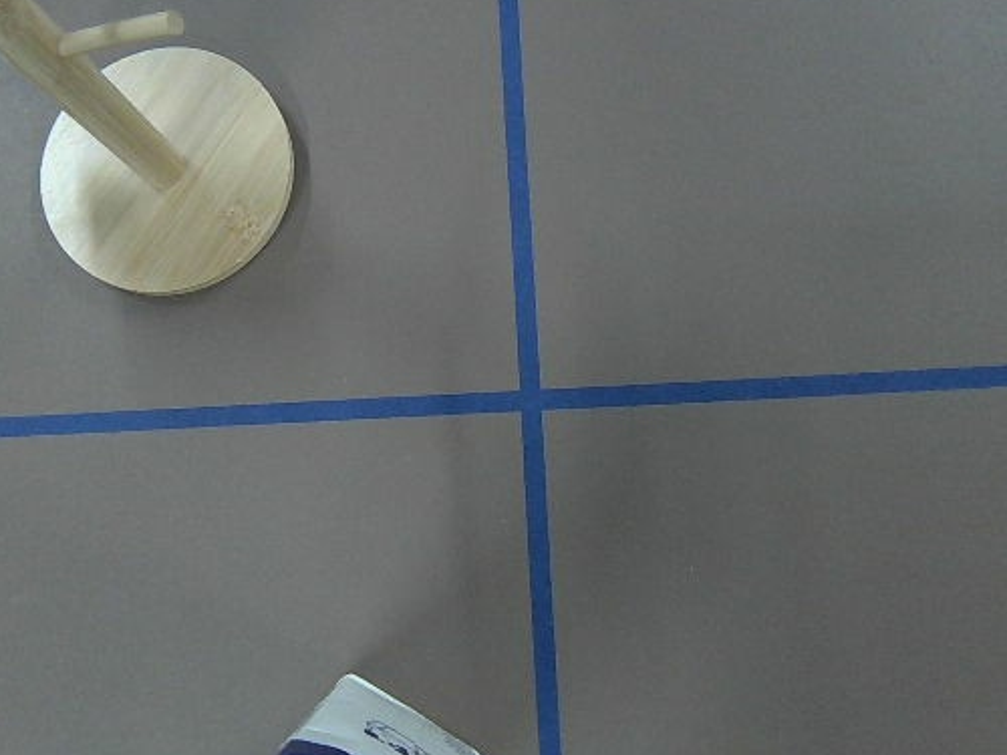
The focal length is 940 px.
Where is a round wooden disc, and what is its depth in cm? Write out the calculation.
Pixel: (150, 240)
Edges: (78, 263), (259, 82)
Apparent span = √((259 - 78)² + (263 - 82)²) = 256 px
True span ≈ 12.6 cm
Distance = focal length · true span / apparent span = 940 · 12.6 / 256 = 46.3 cm
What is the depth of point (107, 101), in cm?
37.6
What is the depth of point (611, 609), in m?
0.430
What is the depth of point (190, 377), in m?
0.459
